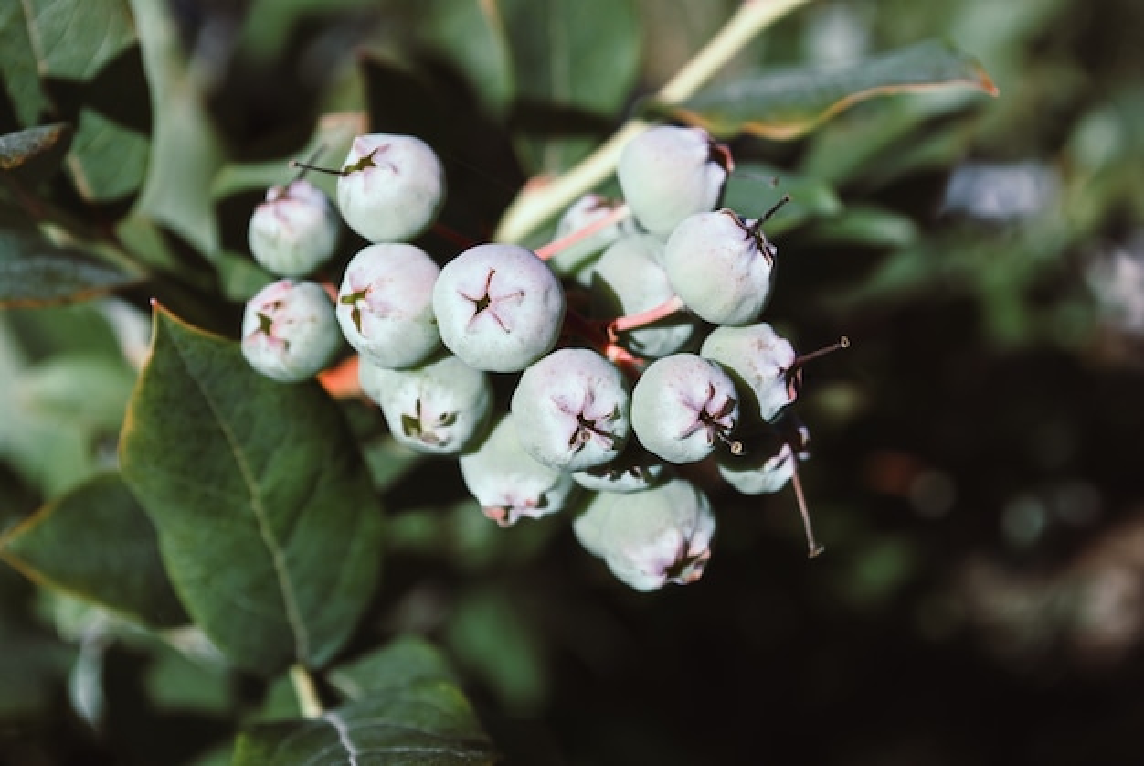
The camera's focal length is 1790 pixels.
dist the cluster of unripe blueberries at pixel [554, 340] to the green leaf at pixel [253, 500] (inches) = 1.7
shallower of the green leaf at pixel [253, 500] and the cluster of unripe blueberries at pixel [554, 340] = cluster of unripe blueberries
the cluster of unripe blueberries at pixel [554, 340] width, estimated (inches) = 2.1
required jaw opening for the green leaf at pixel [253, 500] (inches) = 0.9
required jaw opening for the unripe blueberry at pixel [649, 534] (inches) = 0.5
